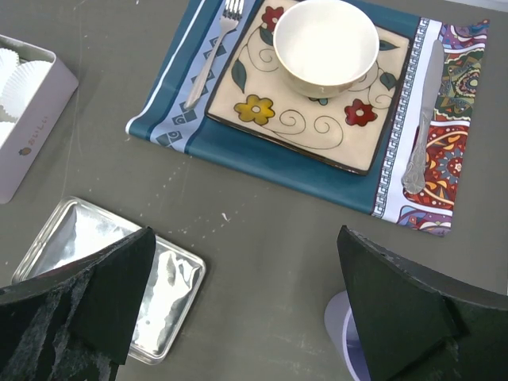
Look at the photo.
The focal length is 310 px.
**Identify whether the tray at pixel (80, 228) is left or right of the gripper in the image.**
left

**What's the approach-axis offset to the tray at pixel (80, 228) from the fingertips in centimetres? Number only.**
12.2

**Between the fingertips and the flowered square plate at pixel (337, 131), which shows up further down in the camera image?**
the fingertips

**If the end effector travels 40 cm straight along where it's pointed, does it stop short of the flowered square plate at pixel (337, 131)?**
no

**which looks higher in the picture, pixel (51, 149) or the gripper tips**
pixel (51, 149)

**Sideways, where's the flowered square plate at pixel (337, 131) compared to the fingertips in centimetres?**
right 10.7

